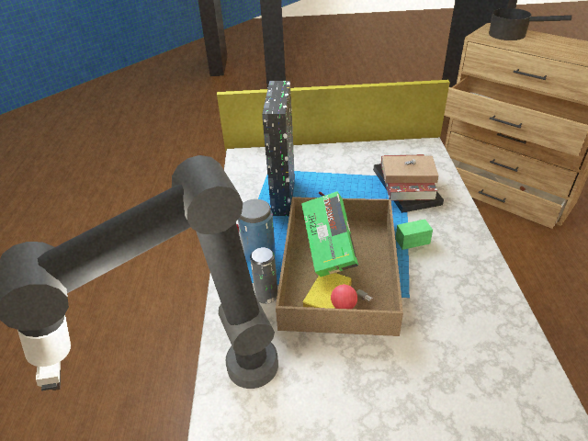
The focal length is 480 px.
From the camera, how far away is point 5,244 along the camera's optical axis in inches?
98.67

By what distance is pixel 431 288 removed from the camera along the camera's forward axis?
111.9 cm

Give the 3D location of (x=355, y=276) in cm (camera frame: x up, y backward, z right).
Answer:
(-13.3, -115.1, 14.6)

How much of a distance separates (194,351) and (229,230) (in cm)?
138.5

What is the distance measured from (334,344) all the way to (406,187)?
527 mm

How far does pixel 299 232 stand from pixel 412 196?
33.3 centimetres

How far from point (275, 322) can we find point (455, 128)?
1.88m

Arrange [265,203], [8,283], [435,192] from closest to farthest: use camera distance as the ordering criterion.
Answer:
[8,283]
[265,203]
[435,192]

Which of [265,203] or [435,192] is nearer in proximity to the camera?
[265,203]

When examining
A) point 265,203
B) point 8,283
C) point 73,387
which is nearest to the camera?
point 8,283

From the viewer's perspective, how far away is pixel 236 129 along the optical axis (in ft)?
5.31

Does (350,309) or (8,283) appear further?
(350,309)

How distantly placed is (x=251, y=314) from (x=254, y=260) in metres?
0.20

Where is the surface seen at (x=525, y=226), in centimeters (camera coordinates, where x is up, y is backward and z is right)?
(-3.0, -245.3, 118.5)

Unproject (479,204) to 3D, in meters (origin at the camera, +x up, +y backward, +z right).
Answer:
(0.087, -2.605, 1.004)

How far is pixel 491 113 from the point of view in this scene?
2189mm

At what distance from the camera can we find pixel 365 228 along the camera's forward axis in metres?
1.28

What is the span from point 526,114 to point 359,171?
3.424 feet

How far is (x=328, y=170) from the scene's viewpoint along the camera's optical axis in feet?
4.95

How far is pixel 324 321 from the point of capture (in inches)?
39.62

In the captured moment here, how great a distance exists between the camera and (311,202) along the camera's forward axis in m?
1.15

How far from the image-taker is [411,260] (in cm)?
119.1

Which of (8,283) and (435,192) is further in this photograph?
(435,192)
